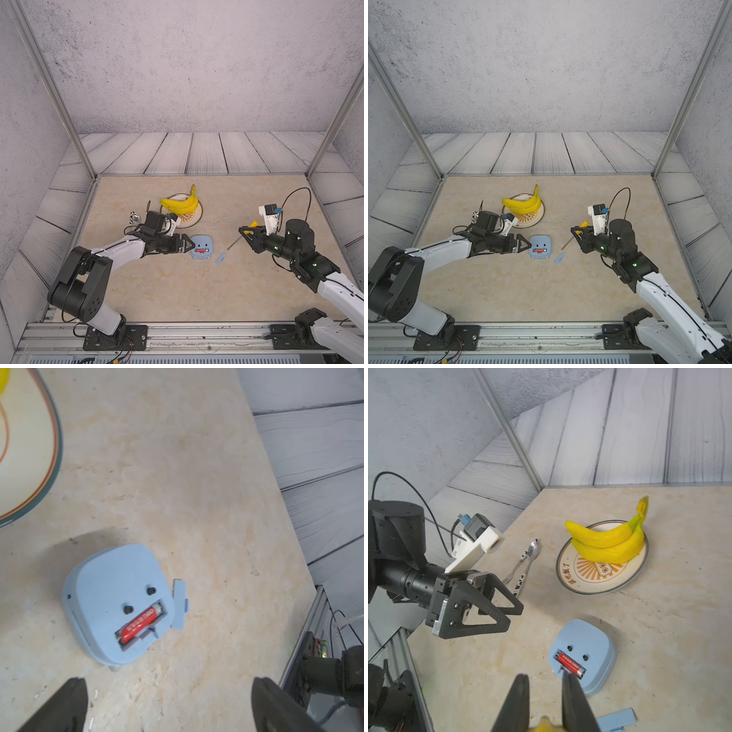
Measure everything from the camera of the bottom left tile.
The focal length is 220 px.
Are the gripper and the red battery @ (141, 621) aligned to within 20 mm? no
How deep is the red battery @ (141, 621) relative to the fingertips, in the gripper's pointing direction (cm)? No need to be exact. 9
